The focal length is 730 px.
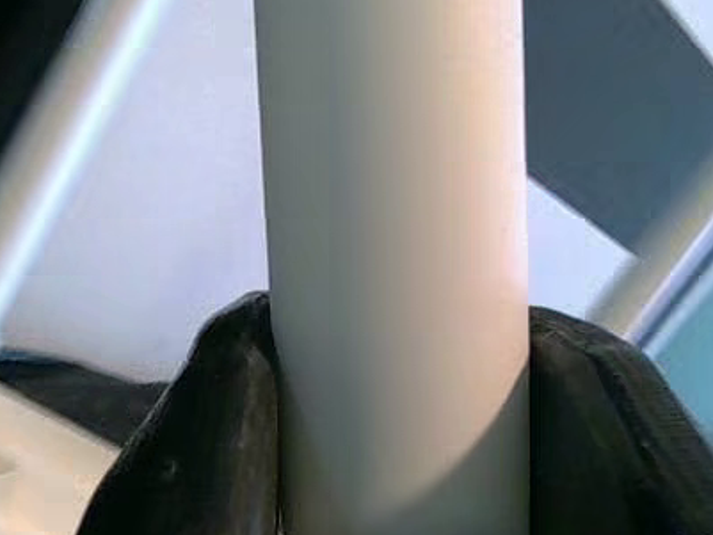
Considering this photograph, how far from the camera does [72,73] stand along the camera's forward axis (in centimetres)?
38.6

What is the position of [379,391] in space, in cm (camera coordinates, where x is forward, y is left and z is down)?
(7.3, -0.2, 1.3)

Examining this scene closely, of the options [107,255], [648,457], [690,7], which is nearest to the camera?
[648,457]

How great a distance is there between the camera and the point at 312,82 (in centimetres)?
7.6

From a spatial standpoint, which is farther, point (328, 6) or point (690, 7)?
point (690, 7)

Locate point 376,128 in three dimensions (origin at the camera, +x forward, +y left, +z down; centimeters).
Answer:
(7.4, -0.2, -1.4)

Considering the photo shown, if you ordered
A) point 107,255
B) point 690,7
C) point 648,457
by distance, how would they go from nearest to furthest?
point 648,457 < point 107,255 < point 690,7

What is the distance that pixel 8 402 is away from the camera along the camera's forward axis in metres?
0.447

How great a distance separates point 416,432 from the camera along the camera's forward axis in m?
0.073

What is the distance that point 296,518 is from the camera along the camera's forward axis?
0.261 feet

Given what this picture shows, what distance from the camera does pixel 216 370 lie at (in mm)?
73

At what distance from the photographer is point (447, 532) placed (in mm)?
74

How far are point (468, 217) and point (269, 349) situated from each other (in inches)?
1.03

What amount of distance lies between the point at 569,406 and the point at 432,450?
14mm

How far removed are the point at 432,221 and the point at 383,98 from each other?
0.044 feet

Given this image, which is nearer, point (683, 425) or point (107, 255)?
point (683, 425)

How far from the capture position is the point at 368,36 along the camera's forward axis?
0.073m

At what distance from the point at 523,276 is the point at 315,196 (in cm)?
2.4

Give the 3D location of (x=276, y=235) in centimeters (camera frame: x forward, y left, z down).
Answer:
(8.2, 0.9, -0.3)

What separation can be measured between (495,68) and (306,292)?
0.030 metres

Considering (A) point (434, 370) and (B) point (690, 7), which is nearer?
(A) point (434, 370)

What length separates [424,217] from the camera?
2.90 inches
